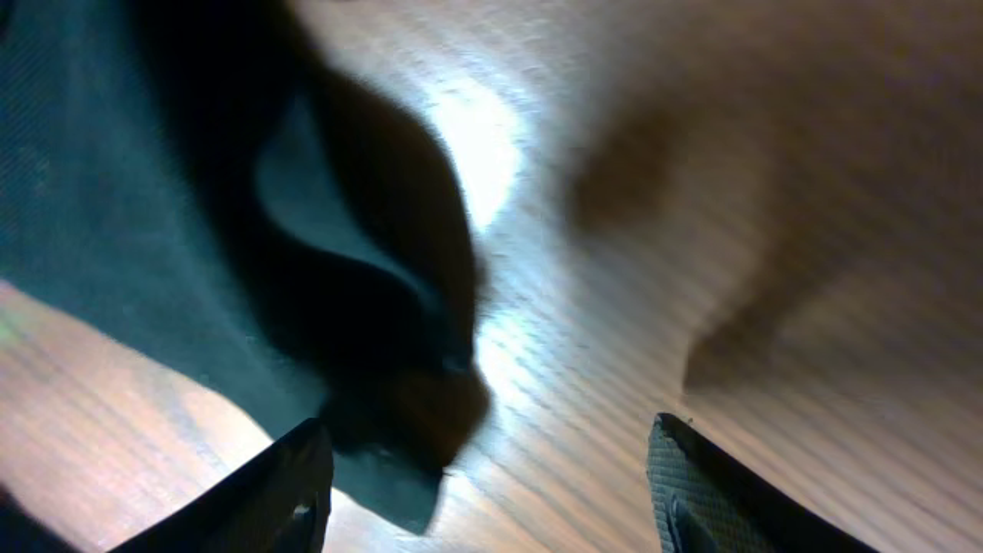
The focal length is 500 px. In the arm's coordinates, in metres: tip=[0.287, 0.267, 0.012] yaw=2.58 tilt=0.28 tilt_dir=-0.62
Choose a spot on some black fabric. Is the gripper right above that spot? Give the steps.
Black fabric: pixel (148, 83)
Where the gripper would land: (517, 378)
Gap right in the picture ≈ -0.069 m
Gap up in the picture ≈ 0.065 m
Picture right, in the arm's axes = (cos(yaw), sin(yaw)) = (cos(2.58), sin(2.58)) = (-0.846, 0.533)
Picture up, in the arm's axes = (-sin(yaw), cos(yaw)) = (-0.533, -0.846)
Move = gap right · picture right + gap up · picture up = -0.069 · (-0.846, 0.533) + 0.065 · (-0.533, -0.846) = (0.024, -0.092) m
Goal = tip + move = (0.287, 0.267) + (0.024, -0.092) = (0.311, 0.175) m
Length of the move = √(0.024² + (-0.092)²) = 0.095 m
Lined up (within 0.02 m)? 0.095 ≥ 0.02, so no
